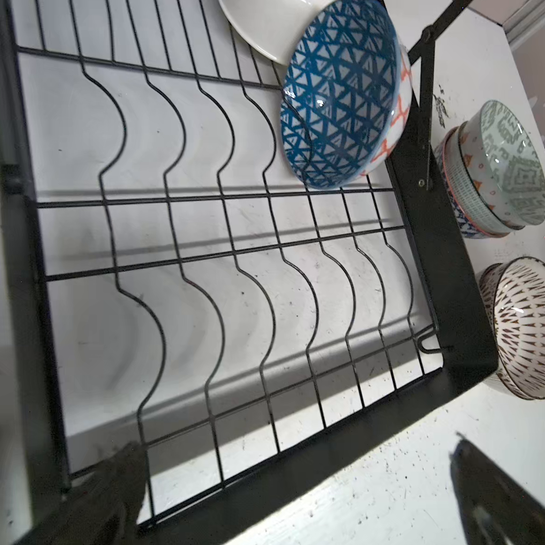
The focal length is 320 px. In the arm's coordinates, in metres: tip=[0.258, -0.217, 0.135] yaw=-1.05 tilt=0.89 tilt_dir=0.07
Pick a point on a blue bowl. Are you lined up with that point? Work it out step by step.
Blue bowl: at (340, 85)
Where the gripper would land if lowered straight down: (203, 420)
Error right in the picture ≈ 0.084 m
Error up in the picture ≈ 0.242 m
Picture right, in the arm's axes = (cos(yaw), sin(yaw)) = (cos(-1.05), sin(-1.05)) = (0.498, -0.867)
Picture up, in the arm's axes = (-sin(yaw), cos(yaw)) = (0.867, 0.498)
Move = error right * picture right + error up * picture up = 0.084 * (0.498, -0.867) + 0.242 * (0.867, 0.498) = (0.252, 0.048) m
Target = tip + move = (0.258, -0.217) + (0.252, 0.048) = (0.510, -0.169) m
Distance to move = sqrt(0.252^2 + 0.048^2) = 0.257 m
Lined up (within 0.02 m)? 0.257 >= 0.02, so no
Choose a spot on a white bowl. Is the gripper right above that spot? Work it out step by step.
White bowl: at (268, 22)
Where the gripper would land if lowered straight down: (203, 420)
Error right in the picture ≈ 0.016 m
Error up in the picture ≈ 0.264 m
Picture right, in the arm's axes = (cos(yaw), sin(yaw)) = (cos(-1.05), sin(-1.05)) = (0.498, -0.867)
Picture up, in the arm's axes = (-sin(yaw), cos(yaw)) = (0.867, 0.498)
Move = error right * picture right + error up * picture up = 0.016 * (0.498, -0.867) + 0.264 * (0.867, 0.498) = (0.237, 0.118) m
Target = tip + move = (0.258, -0.217) + (0.237, 0.118) = (0.495, -0.099) m
Distance to move = sqrt(0.237^2 + 0.118^2) = 0.265 m
Lined up (within 0.02 m)? 0.265 >= 0.02, so no
